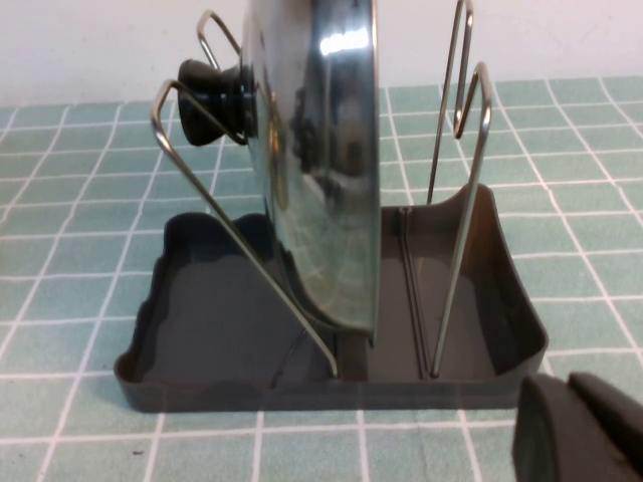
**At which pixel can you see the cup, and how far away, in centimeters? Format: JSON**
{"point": null, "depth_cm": null}

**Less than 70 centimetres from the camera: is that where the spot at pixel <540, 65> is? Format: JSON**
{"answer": true}

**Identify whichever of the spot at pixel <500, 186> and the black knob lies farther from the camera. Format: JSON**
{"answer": "spot at pixel <500, 186>"}

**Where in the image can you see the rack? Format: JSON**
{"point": [331, 388]}

